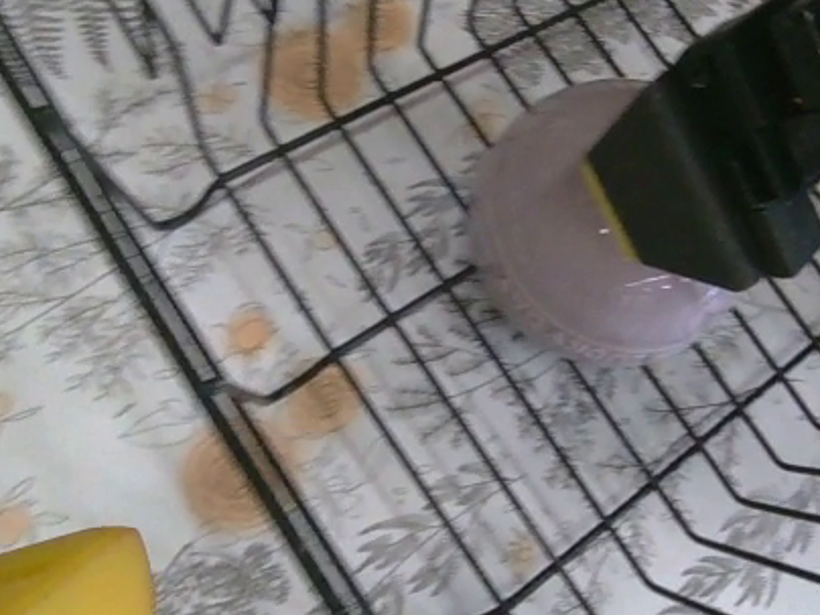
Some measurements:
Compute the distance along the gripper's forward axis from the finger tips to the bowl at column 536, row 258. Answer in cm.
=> 18.1
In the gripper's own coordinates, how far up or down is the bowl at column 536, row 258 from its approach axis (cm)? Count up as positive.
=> -4.6
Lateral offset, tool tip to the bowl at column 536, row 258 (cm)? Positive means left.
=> -1.7
